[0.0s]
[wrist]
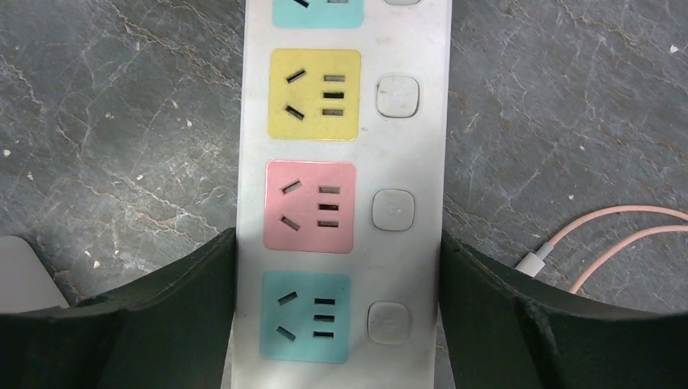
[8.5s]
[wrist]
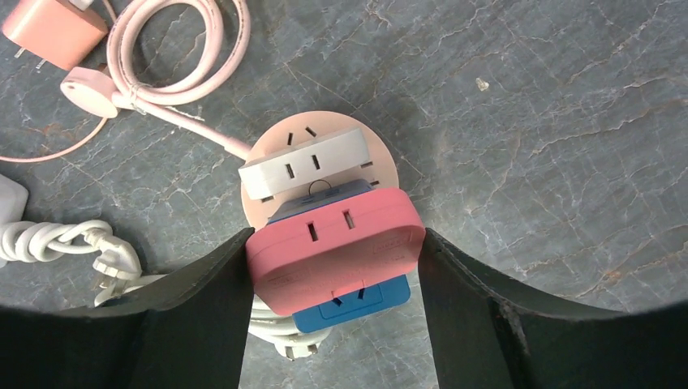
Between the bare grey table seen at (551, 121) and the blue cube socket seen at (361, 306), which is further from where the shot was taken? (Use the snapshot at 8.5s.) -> the bare grey table
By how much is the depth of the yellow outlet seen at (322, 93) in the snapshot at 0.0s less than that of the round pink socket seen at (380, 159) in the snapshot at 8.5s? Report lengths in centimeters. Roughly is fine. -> 7 cm
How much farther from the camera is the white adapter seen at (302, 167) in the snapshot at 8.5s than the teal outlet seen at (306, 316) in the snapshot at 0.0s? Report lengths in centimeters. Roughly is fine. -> 3 cm
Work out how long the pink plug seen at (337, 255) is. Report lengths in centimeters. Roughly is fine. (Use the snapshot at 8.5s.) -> about 6 cm
